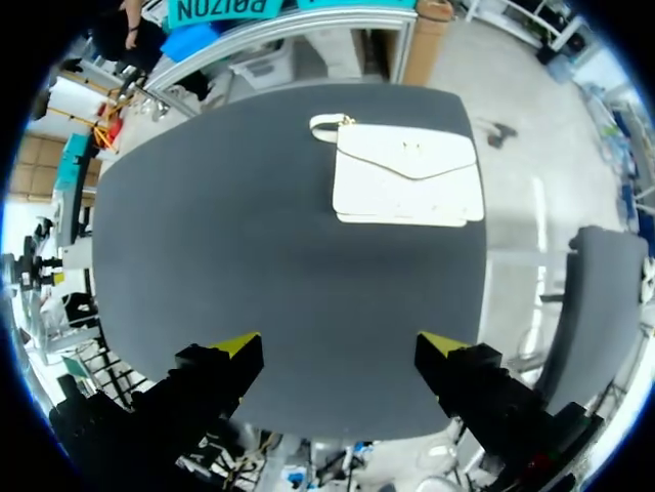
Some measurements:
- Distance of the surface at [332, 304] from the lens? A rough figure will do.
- The surface at [332, 304] sits about 0.32 m away.
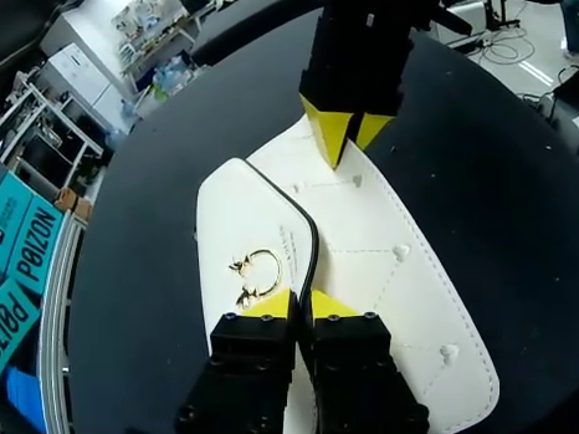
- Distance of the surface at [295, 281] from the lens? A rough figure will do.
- The surface at [295, 281] sits about 0.12 m away.
